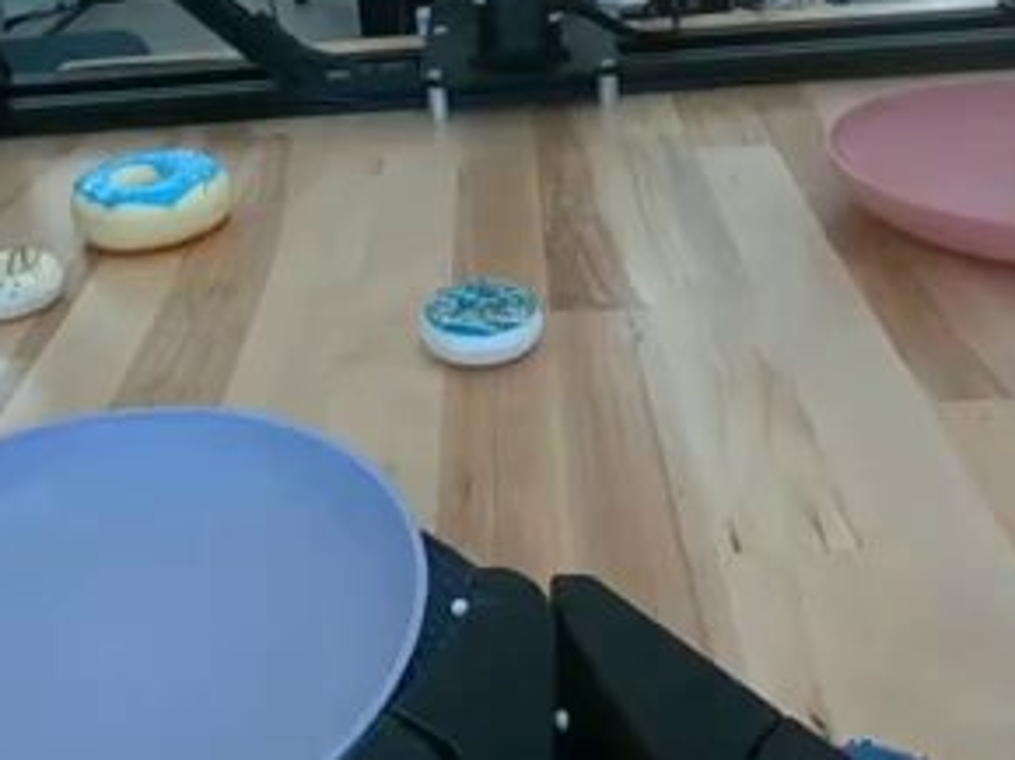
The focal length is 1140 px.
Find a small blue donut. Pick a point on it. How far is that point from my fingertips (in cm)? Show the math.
Where the fingertips would meet: at (543, 612), depth ≈ 10.9 cm
Small blue donut: at (190, 169), depth ≈ 58.9 cm
Ahead = object depth - fingertip depth = 58.9 - 10.9 = 48.0 cm
Right of the fingertips ≈ -13.6 cm
Down from the fingertips ≈ -14.7 cm
Straight-line distance = √(ahead² + right² + down²) = √(48.0² + (-13.6)² + (-14.7)²) = 52.0 cm
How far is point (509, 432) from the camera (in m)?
0.41
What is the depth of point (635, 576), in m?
0.34
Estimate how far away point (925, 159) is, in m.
0.56
